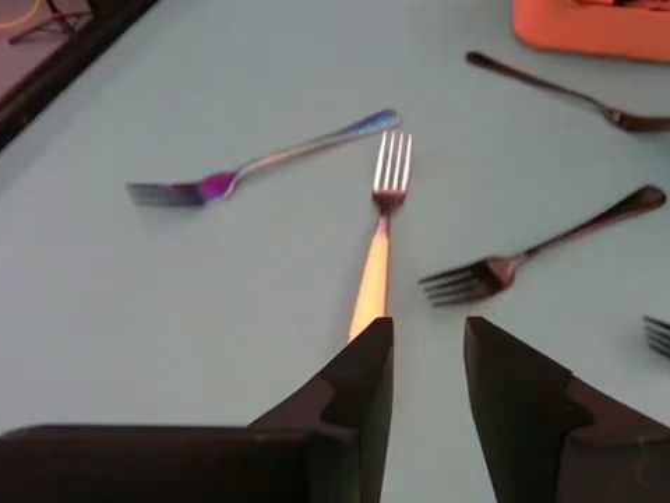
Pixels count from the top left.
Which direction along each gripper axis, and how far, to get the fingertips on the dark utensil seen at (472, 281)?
Right by 0.043 meters, down by 0.055 meters, forward by 0.160 meters
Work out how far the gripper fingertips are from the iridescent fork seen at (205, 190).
0.246 meters
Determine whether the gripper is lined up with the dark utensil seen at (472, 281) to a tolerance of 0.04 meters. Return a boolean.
False
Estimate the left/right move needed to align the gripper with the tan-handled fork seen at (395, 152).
Left by 0.003 meters
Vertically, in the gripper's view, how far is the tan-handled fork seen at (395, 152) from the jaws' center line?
Up by 0.012 meters
